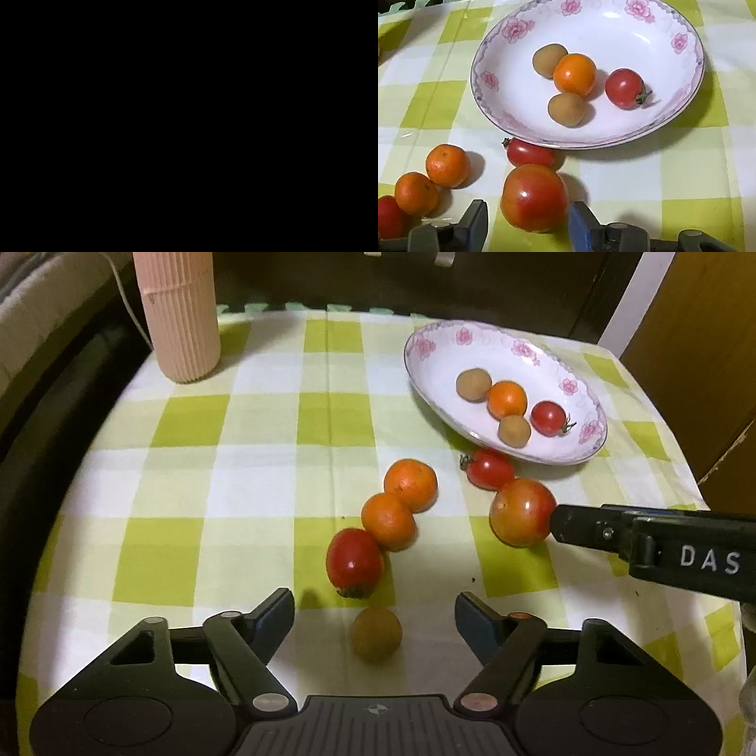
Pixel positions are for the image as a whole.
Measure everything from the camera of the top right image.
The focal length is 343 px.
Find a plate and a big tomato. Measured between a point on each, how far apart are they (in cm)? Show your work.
Plate: at (685, 105), depth ≈ 20.2 cm
Big tomato: at (534, 198), depth ≈ 19.8 cm
Difference in the image plane ≈ 11.1 cm
Depth difference = 20.2 − 19.8 = 0.4 cm
Total distance = √(difference in the image plane² + depth difference²) = √(11.1² + 0.4²) = 11.1 cm
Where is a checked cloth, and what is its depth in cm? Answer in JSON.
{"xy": [754, 160], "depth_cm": 20.4}
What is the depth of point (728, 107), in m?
0.234
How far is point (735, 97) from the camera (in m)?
0.236
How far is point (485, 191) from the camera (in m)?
0.248
